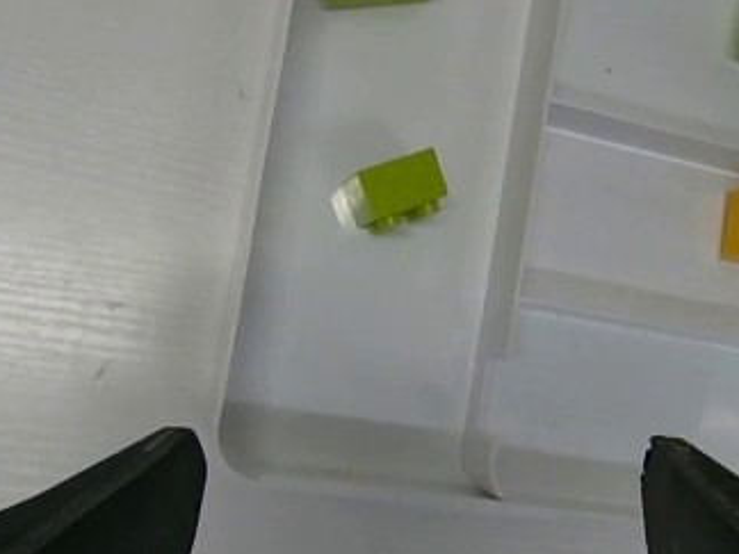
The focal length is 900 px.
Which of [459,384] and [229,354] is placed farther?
[459,384]

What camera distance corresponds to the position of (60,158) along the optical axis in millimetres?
351

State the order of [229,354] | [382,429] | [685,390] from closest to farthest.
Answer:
[229,354], [382,429], [685,390]

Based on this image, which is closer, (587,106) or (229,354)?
(229,354)

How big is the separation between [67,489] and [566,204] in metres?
0.30

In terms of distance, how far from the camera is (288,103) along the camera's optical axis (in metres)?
0.37

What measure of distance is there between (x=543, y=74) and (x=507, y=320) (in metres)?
0.11

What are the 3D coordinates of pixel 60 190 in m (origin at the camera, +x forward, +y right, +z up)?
(0.350, -0.115, 0.032)

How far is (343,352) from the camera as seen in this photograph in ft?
1.20

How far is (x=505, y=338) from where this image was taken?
374 millimetres

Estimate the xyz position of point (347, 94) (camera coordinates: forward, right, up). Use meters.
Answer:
(0.372, -0.008, 0.073)

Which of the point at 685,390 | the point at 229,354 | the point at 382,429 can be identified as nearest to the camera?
the point at 229,354

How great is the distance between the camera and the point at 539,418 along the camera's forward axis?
37.8 centimetres

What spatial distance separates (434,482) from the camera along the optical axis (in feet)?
1.21

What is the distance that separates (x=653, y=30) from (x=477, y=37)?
3.25 inches

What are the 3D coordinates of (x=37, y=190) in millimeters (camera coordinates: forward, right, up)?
(348, -123, 31)

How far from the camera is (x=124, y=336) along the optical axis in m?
0.35

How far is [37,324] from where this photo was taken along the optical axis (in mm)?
345

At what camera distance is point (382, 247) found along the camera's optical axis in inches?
14.62

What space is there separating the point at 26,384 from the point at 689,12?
322mm

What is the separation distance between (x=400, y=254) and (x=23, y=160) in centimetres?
14.7

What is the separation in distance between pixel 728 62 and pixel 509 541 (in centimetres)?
23.8
